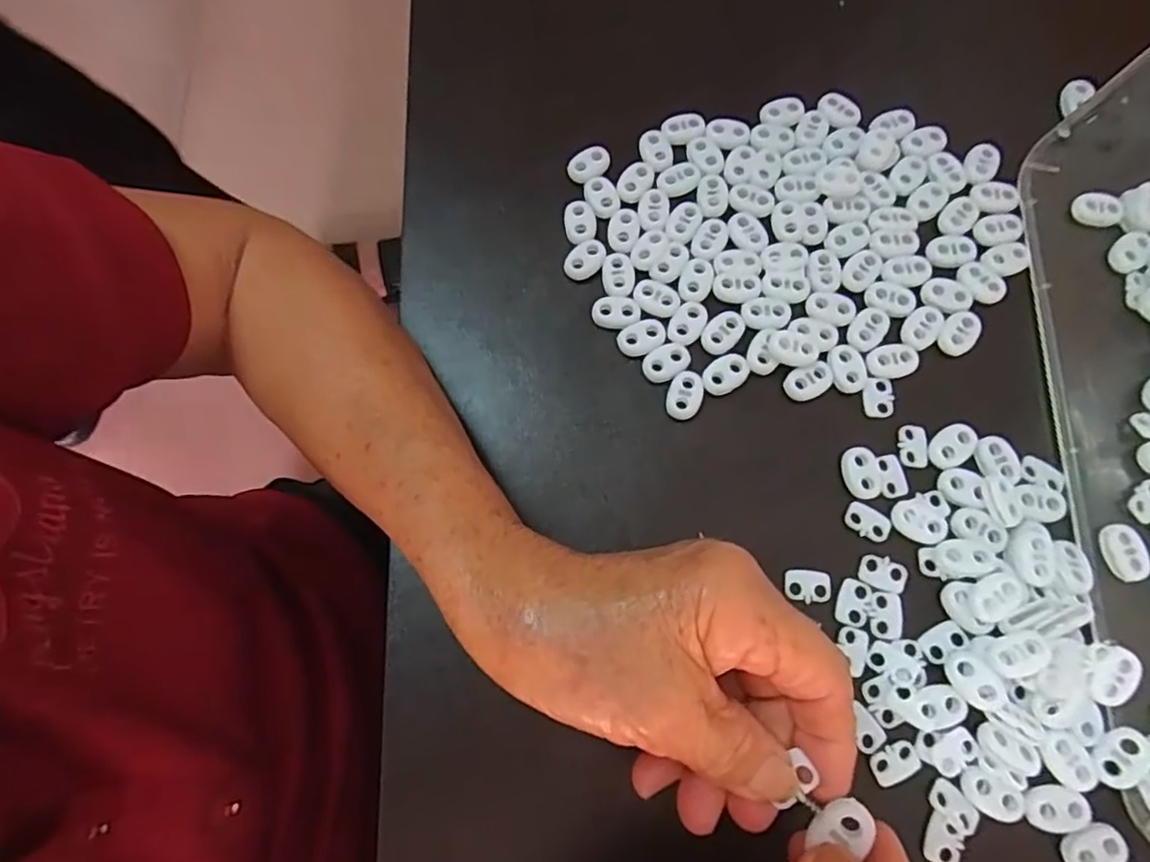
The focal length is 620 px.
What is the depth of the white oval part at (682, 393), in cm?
28.1
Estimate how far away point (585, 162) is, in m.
0.309
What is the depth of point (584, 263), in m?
0.298
